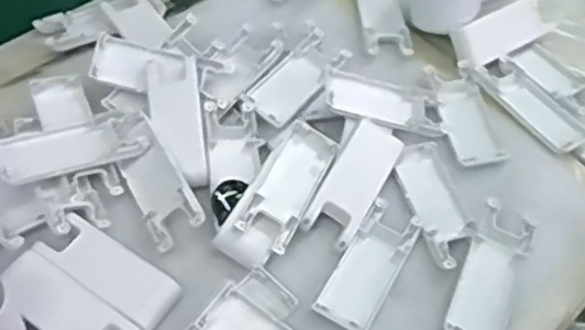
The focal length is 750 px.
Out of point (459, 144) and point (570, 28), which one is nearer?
point (459, 144)

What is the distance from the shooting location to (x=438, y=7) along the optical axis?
660 millimetres

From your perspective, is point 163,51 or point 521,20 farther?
point 521,20

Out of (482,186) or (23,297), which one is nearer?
(23,297)

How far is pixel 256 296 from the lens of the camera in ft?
1.63

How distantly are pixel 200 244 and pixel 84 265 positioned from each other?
8.3cm

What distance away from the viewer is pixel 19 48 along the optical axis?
0.60 meters

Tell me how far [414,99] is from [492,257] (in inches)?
5.83

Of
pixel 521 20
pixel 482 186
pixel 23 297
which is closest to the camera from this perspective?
pixel 23 297

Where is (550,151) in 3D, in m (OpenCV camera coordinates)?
(0.200, -0.011, 0.594)

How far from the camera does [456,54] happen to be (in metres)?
0.64

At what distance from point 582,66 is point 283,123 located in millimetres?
279

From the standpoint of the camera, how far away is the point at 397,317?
0.50 m

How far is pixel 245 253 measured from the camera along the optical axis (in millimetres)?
511

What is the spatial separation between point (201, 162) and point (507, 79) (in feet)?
0.89

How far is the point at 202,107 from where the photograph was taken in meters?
0.56

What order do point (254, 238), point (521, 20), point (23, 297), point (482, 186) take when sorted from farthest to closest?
1. point (521, 20)
2. point (482, 186)
3. point (254, 238)
4. point (23, 297)

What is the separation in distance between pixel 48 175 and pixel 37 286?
8.2 cm

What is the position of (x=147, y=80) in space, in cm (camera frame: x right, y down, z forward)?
(-10.9, -6.3, 55.9)

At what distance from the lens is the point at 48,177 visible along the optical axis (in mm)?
513

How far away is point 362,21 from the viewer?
0.66m

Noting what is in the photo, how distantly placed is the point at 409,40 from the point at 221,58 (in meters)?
0.17

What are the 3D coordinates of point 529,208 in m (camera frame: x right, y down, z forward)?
(0.172, 0.032, 0.557)
